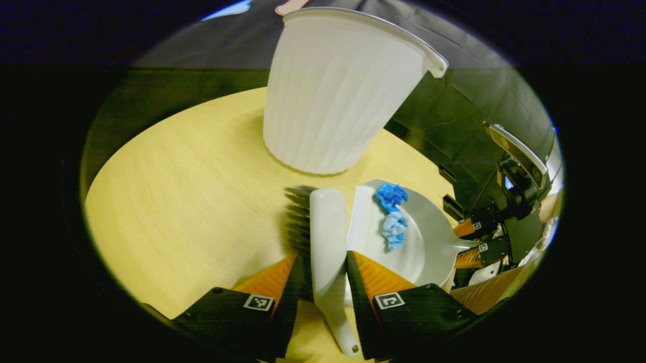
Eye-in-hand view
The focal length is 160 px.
camera range to the spot at (292,292): 7.0 centimeters
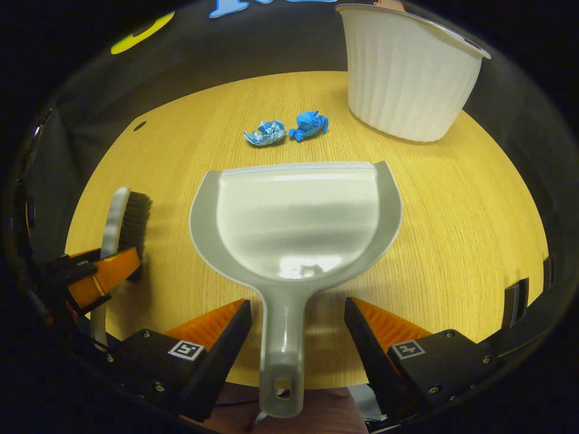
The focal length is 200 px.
camera range to the spot at (225,310): 12.2 centimeters
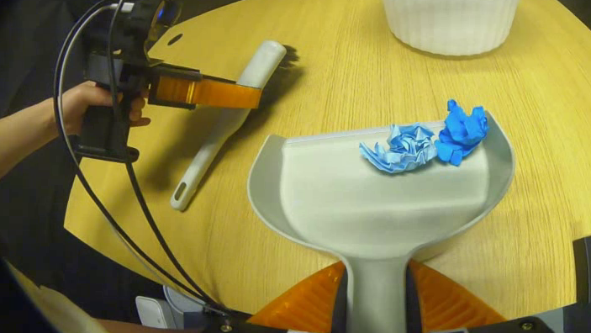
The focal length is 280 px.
camera range to the spot at (418,321): 8.0 centimeters
